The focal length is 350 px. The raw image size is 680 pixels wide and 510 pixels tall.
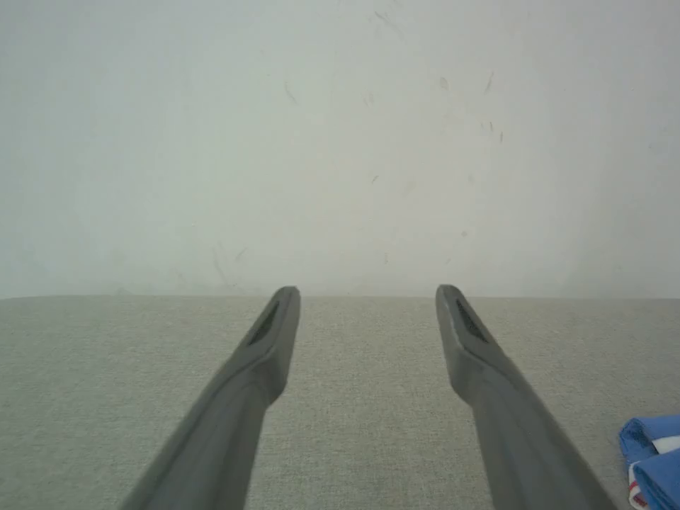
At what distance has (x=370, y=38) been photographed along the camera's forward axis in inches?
15.58

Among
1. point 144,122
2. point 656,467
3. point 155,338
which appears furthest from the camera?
point 144,122

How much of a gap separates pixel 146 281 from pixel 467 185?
19.58 inches

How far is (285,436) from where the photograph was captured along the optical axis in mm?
242

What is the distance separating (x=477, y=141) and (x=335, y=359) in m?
0.344

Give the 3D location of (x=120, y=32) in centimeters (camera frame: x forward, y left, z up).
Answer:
(39.4, 24.2, 24.6)

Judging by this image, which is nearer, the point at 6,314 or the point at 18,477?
the point at 18,477

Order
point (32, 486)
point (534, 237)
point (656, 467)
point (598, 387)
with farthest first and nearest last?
point (534, 237) > point (598, 387) > point (32, 486) > point (656, 467)

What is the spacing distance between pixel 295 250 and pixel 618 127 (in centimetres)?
50.5

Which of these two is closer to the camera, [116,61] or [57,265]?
[116,61]

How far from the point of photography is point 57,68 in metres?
0.410

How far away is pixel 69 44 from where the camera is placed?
399 mm

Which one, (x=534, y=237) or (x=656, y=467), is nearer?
(x=656, y=467)

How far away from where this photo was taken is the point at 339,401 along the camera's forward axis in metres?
0.269

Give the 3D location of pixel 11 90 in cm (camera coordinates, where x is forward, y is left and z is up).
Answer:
(42.0, 37.9, 19.1)

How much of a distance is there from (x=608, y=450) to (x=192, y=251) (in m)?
0.525

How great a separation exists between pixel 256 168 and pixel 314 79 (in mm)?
136

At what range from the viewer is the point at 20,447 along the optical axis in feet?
0.783

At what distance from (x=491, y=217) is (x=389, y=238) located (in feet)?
0.526

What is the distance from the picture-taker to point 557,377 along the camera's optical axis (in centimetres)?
28.2

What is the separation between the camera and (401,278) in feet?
1.831

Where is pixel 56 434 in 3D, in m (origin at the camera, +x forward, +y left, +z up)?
(0.248, 0.188, -0.120)

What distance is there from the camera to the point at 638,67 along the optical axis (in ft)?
1.322
